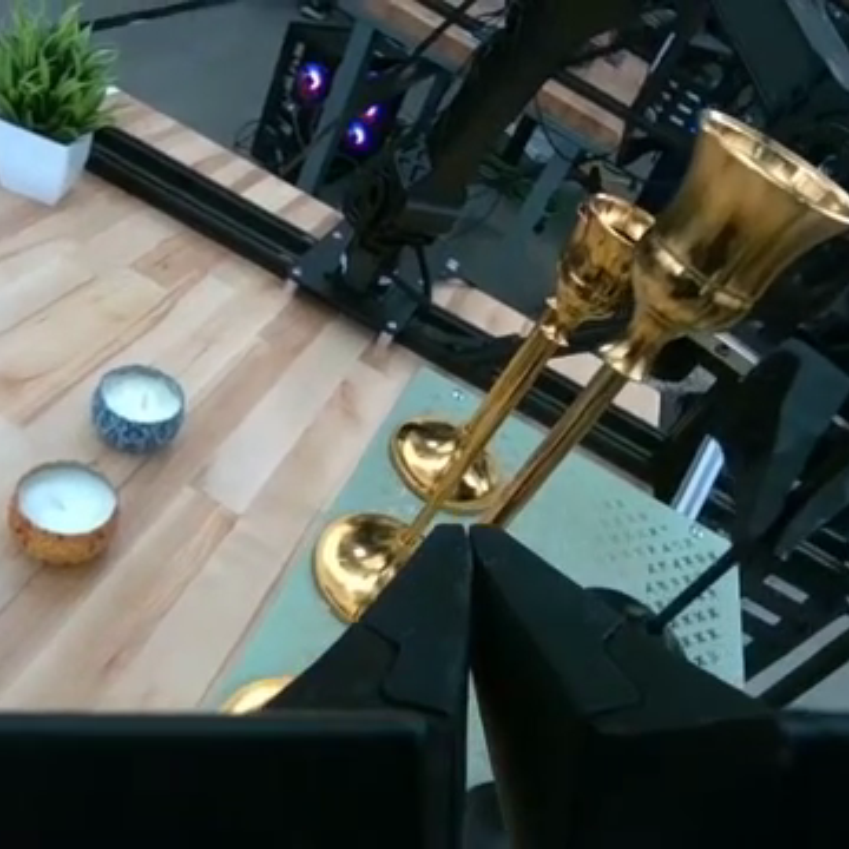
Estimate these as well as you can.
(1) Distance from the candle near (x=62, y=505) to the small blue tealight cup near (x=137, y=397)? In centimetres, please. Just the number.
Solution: 11
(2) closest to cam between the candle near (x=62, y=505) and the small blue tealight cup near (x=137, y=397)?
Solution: candle
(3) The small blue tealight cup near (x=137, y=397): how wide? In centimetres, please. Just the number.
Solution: 6
